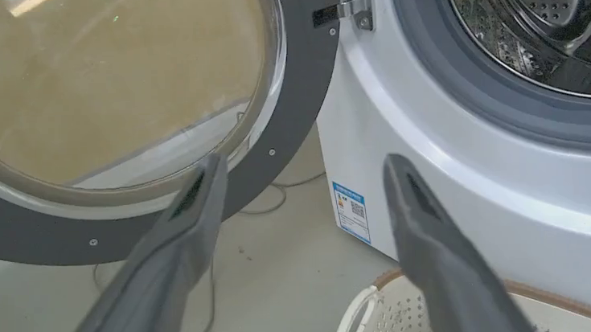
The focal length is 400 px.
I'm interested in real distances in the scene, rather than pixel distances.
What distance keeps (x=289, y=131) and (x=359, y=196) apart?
225mm

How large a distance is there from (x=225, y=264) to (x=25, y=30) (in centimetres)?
55.1

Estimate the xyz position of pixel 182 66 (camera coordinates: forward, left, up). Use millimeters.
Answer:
(350, 102, 90)

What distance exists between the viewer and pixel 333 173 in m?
0.646

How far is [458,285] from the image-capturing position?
7.4 centimetres

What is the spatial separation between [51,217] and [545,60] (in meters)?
0.742

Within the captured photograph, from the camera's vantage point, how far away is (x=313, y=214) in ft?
2.707

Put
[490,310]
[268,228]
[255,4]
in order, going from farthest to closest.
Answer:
[268,228]
[255,4]
[490,310]

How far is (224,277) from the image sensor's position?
28.89 inches

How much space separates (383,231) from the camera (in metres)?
0.620

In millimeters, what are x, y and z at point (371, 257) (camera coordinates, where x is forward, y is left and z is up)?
(703, -136, -162)

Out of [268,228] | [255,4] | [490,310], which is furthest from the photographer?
[268,228]

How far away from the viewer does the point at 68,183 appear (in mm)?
360

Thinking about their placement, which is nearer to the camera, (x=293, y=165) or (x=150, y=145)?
(x=150, y=145)

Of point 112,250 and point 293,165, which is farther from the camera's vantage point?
point 293,165

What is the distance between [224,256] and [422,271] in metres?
0.722

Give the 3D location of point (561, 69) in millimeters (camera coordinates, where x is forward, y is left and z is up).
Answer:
(622, -435, 157)

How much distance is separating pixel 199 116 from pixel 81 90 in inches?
3.99

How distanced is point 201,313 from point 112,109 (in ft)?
1.478

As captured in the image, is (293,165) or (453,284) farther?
(293,165)

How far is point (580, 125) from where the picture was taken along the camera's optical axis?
13.51 inches

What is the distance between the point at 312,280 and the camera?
692mm

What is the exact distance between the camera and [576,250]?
0.386 meters
